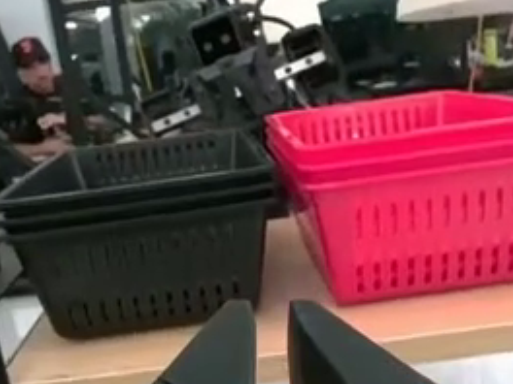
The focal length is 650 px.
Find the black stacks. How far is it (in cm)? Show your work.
Location: (152, 241)
Edge pixels: (16, 252), (265, 219)
Size in pixels = sqrt((265 - 16)^2 + (252 - 219)^2) = 251 px
Real size ≈ 9.5 cm
Depth = focal length * real size / size in pixels = 650 * 9.5 / 251 = 24.6 cm
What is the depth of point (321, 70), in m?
0.585
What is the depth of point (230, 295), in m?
0.259
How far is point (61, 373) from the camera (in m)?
0.246
